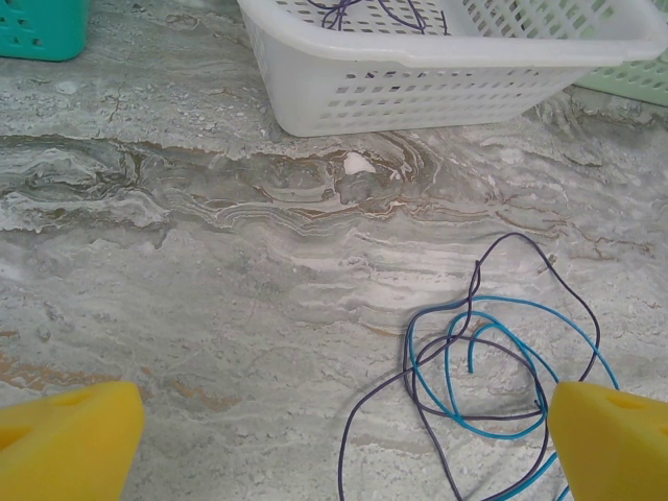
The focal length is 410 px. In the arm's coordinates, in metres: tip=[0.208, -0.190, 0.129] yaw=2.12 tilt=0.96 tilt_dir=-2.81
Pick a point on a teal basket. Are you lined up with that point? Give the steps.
Teal basket: pixel (45, 30)
Where the gripper would land if it went straight down: (273, 436)
Gap right in the image: about -0.141 m
Gap up in the image: about 0.192 m
Image right, in the arm's axes = (cos(yaw), sin(yaw)) = (cos(2.12), sin(2.12)) = (-0.522, 0.853)
Image up, in the arm's axes = (-sin(yaw), cos(yaw)) = (-0.853, -0.522)
Move = gap right * image right + gap up * image up = -0.141 * (-0.522, 0.853) + 0.192 * (-0.853, -0.522) = (-0.090, -0.220) m
Goal = tip + move = (0.208, -0.190) + (-0.090, -0.220) = (0.118, -0.410) m
Distance to move = sqrt((-0.090)^2 + (-0.220)^2) = 0.238 m
Lined up (within 0.02 m)? 0.238 >= 0.02, so no
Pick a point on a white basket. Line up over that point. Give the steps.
White basket: pixel (374, 75)
Where the gripper would land if it went straight down: (273, 436)
Gap right in the image: about 0.026 m
Gap up in the image: about 0.158 m
Image right, in the arm's axes = (cos(yaw), sin(yaw)) = (cos(2.12), sin(2.12)) = (-0.522, 0.853)
Image up, in the arm's axes = (-sin(yaw), cos(yaw)) = (-0.853, -0.522)
Move = gap right * image right + gap up * image up = 0.026 * (-0.522, 0.853) + 0.158 * (-0.853, -0.522) = (-0.148, -0.060) m
Goal = tip + move = (0.208, -0.190) + (-0.148, -0.060) = (0.060, -0.250) m
Distance to move = sqrt((-0.148)^2 + (-0.060)^2) = 0.160 m
Lined up before moving (within 0.02 m)? 0.160 >= 0.02, so no
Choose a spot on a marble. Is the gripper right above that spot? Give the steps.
Marble: pixel (210, 258)
Where the gripper would land if it went straight down: (273, 436)
Gap right in the image: about -0.040 m
Gap up in the image: about 0.086 m
Image right, in the arm's axes = (cos(yaw), sin(yaw)) = (cos(2.12), sin(2.12)) = (-0.522, 0.853)
Image up, in the arm's axes = (-sin(yaw), cos(yaw)) = (-0.853, -0.522)
Move = gap right * image right + gap up * image up = -0.040 * (-0.522, 0.853) + 0.086 * (-0.853, -0.522) = (-0.052, -0.079) m
Goal = tip + move = (0.208, -0.190) + (-0.052, -0.079) = (0.156, -0.269) m
Distance to move = sqrt((-0.052)^2 + (-0.079)^2) = 0.095 m
Lined up (within 0.02 m)? 0.095 >= 0.02, so no
